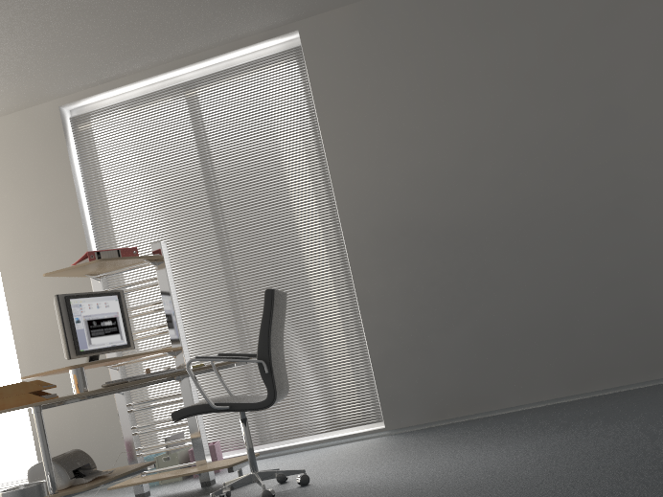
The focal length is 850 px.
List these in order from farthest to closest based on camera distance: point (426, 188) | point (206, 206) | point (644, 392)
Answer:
point (206, 206) → point (426, 188) → point (644, 392)

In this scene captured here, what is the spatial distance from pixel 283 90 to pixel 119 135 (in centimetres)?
136

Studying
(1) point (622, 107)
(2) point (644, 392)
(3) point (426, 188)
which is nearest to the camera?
(2) point (644, 392)

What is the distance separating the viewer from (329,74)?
6066 millimetres

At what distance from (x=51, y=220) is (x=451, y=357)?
328cm

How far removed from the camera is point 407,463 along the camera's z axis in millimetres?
4429

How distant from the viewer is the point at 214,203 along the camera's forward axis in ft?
20.9

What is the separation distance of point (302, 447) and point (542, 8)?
3428 mm

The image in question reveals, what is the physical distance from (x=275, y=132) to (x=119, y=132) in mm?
1271

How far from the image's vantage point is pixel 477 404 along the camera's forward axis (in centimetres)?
564

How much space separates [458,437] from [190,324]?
2.38 m

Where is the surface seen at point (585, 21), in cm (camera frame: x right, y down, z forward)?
(166, -148, 552)

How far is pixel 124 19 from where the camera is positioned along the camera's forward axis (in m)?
5.57

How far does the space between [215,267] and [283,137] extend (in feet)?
3.55

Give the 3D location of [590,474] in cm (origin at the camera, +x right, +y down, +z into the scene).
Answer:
(99, 86, 316)

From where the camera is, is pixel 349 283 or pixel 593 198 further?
pixel 349 283

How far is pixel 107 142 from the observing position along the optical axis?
6677 mm

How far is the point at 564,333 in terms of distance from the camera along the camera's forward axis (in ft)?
18.0

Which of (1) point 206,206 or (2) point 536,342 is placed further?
(1) point 206,206

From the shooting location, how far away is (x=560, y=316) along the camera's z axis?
18.0ft

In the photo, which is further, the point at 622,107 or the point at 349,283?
the point at 349,283

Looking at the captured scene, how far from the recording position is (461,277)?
5710mm

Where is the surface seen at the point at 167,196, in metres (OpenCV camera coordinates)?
(-1.23, -0.38, 6.51)
